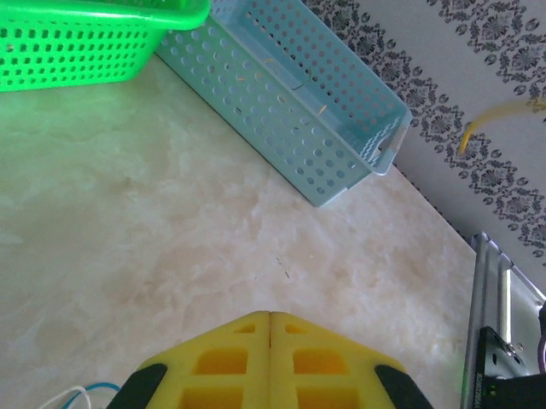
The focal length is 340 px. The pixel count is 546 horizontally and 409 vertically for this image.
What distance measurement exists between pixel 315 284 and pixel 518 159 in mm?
418

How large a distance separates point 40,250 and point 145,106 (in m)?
0.165

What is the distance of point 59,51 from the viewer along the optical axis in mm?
224

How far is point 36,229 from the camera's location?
20.8 cm

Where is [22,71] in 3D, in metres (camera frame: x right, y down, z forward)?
(-0.165, -0.092, 0.223)

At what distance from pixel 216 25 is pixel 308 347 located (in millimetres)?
308

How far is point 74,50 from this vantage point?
9.08 inches

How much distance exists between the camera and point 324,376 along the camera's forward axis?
6.1 centimetres

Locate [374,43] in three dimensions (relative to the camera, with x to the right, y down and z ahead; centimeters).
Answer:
(17.3, -26.7, 54.1)

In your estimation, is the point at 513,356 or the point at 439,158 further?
the point at 439,158

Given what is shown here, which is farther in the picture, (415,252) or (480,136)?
(480,136)

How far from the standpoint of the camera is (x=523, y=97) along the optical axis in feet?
1.548

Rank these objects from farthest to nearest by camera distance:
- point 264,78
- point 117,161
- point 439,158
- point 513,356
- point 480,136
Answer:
1. point 439,158
2. point 480,136
3. point 513,356
4. point 264,78
5. point 117,161

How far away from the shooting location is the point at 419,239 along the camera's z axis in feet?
1.488

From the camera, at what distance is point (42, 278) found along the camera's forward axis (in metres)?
0.196

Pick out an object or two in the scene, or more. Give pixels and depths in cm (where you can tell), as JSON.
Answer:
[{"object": "blue basket", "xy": [290, 102], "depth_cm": 30.8}, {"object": "white wire", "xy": [78, 387]}, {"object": "blue wire", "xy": [105, 384]}]

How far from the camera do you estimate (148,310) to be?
21.9 centimetres

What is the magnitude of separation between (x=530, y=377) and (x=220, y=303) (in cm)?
31.4
